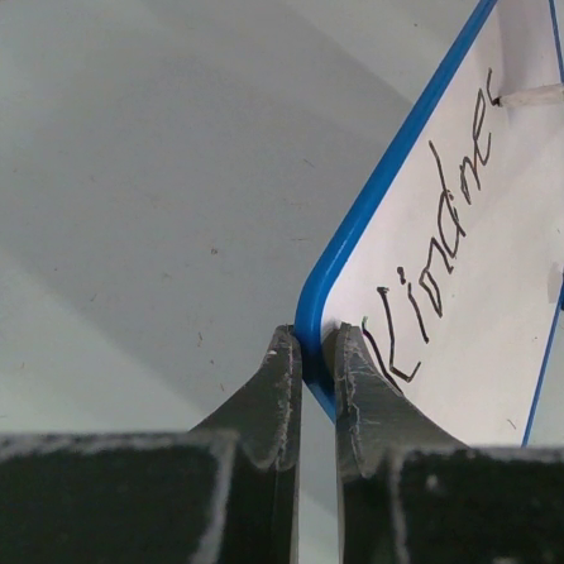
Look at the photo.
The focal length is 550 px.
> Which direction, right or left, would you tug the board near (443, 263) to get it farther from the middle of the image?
right
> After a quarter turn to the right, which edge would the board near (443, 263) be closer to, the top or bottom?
bottom
